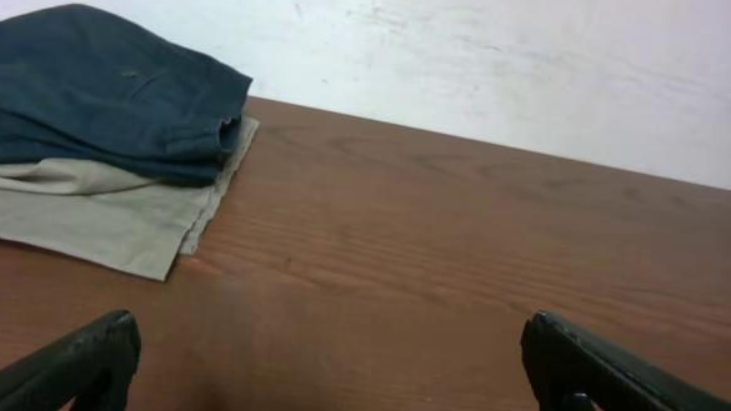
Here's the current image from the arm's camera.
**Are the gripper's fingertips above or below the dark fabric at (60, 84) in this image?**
below

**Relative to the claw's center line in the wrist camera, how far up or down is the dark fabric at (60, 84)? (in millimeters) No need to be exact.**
up: 5 mm

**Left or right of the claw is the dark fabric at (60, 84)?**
left

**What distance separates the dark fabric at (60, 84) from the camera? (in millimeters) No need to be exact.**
329 mm

